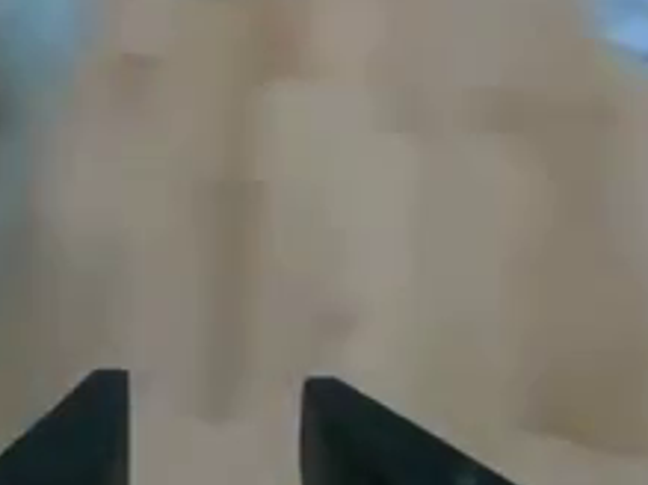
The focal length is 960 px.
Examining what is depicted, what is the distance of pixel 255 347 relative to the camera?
306 mm

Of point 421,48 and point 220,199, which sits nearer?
point 220,199

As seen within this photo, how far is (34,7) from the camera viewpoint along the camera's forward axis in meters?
0.274

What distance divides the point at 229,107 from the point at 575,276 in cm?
13.8

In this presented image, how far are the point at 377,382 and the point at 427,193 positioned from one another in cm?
8.6

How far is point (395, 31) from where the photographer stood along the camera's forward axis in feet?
1.387

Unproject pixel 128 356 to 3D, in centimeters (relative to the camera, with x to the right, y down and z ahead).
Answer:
(-6.0, 3.5, 29.0)

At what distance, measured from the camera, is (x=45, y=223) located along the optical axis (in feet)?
1.022

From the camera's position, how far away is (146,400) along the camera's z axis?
0.927 ft

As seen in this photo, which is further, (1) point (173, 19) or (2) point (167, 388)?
(1) point (173, 19)

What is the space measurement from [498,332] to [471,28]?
0.525ft

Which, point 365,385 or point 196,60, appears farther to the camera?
point 196,60

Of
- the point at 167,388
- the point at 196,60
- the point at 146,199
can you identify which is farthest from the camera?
the point at 196,60

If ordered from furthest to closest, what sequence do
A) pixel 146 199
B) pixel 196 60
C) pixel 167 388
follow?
1. pixel 196 60
2. pixel 146 199
3. pixel 167 388

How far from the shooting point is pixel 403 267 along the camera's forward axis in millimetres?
342

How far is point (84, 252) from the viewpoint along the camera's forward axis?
30.8 cm

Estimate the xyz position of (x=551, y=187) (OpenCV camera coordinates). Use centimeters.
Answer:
(8.3, -2.1, 38.6)

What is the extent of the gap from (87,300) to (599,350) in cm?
17.1

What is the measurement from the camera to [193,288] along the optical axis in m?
0.312

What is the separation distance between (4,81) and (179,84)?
9.5 cm

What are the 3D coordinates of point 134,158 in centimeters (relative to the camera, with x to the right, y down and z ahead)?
(-6.9, -3.0, 34.0)

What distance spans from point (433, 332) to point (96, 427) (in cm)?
24.6

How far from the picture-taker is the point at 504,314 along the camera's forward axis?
341mm
